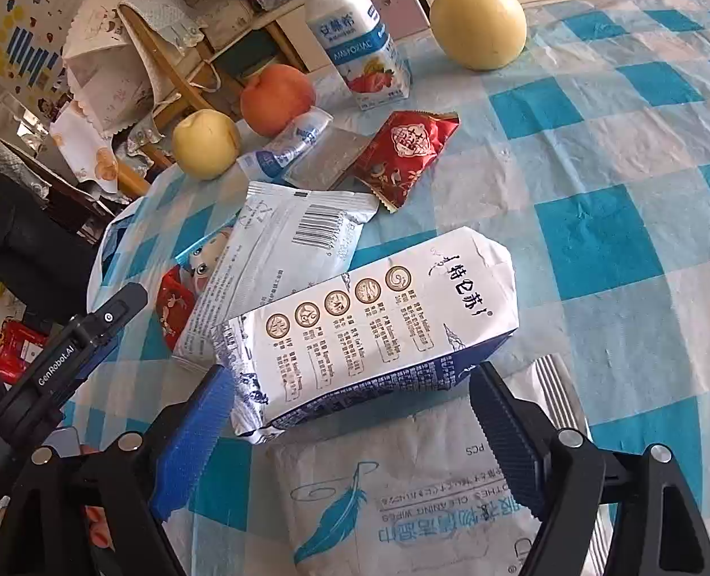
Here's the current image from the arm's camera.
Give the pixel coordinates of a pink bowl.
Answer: I can't spot any pink bowl.
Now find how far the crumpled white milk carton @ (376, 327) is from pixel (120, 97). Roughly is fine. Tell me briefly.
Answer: I'd say 1.64 m.
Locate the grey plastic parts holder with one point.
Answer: I don't see any grey plastic parts holder in this image.
